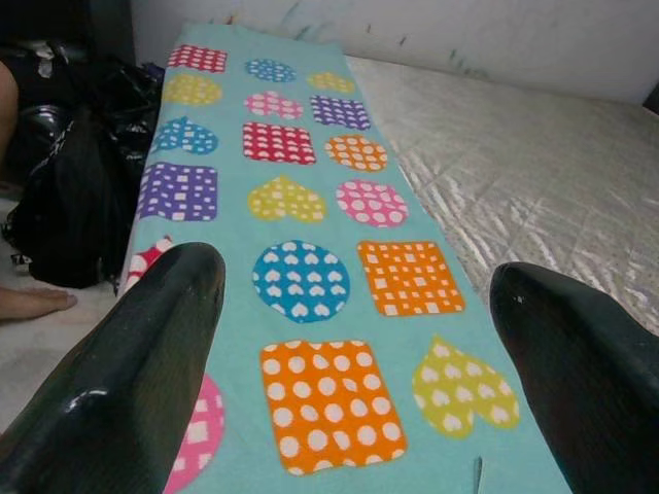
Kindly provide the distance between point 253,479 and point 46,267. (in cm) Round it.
Approximately 77 centimetres.
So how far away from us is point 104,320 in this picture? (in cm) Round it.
The camera is 7 centimetres from point 104,320.
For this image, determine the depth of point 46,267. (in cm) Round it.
It's roughly 88 centimetres from the lens.
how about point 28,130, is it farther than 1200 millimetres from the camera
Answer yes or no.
No
